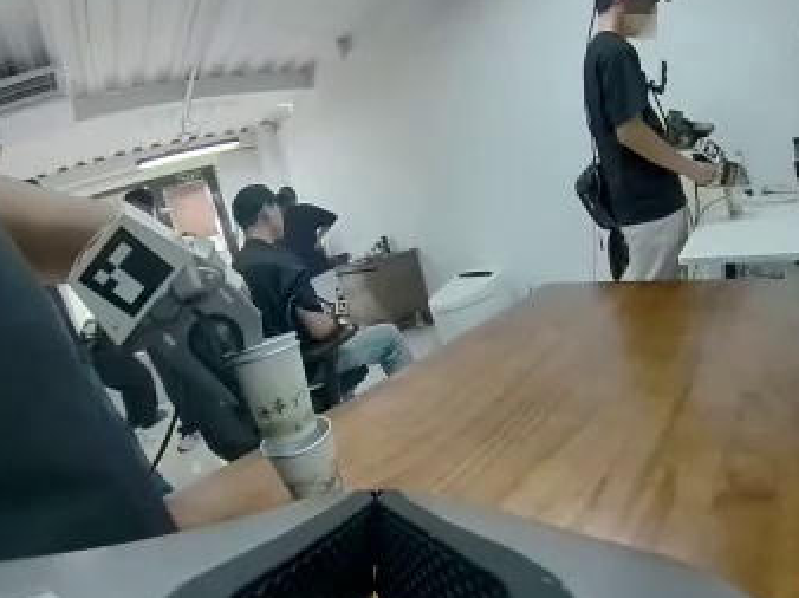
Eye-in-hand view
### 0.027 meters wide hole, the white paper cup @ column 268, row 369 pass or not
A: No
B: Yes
A

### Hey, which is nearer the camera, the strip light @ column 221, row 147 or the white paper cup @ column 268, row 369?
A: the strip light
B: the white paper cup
B

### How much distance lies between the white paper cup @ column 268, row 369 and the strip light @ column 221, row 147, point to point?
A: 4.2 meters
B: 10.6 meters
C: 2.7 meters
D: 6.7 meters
A

